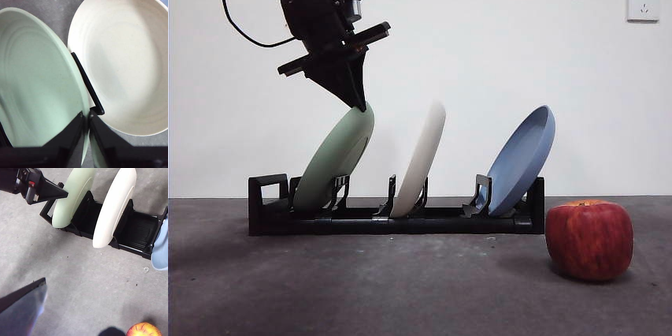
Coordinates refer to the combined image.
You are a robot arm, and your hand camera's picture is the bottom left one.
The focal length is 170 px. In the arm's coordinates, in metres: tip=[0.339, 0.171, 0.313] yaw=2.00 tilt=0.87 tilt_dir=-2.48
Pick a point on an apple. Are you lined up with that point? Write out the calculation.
Apple: pixel (144, 334)
Going straight down, the gripper lands at: (143, 319)
Error right in the image: about 0.028 m
Error up in the image: about -0.037 m
Image right, in the arm's axes = (cos(yaw), sin(yaw)) = (cos(2.00), sin(2.00)) = (-0.416, 0.909)
Image up, in the arm's axes = (-sin(yaw), cos(yaw)) = (-0.909, -0.416)
Move = error right * image right + error up * image up = 0.028 * (-0.416, 0.909) + (-0.037) * (-0.909, -0.416) = (0.022, 0.041) m
New position = tip + move = (0.339, 0.171) + (0.022, 0.041) = (0.361, 0.212) m
Distance to move = sqrt(0.022^2 + 0.041^2) = 0.047 m
Lined up (within 0.02 m)? 0.047 >= 0.02, so no
